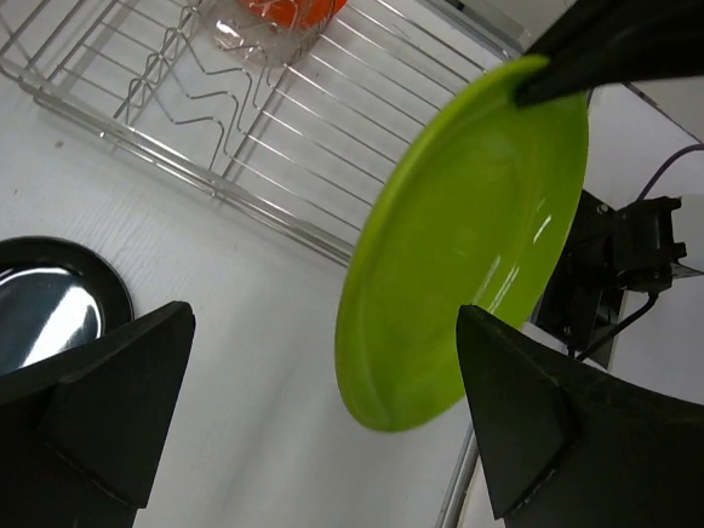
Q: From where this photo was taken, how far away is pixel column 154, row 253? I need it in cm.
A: 43 cm
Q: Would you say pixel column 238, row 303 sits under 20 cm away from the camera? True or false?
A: false
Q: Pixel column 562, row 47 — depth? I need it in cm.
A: 15 cm
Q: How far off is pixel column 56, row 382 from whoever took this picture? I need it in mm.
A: 83 mm
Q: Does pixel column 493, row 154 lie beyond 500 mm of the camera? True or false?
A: false
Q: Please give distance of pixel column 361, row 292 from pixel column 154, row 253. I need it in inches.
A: 13 in
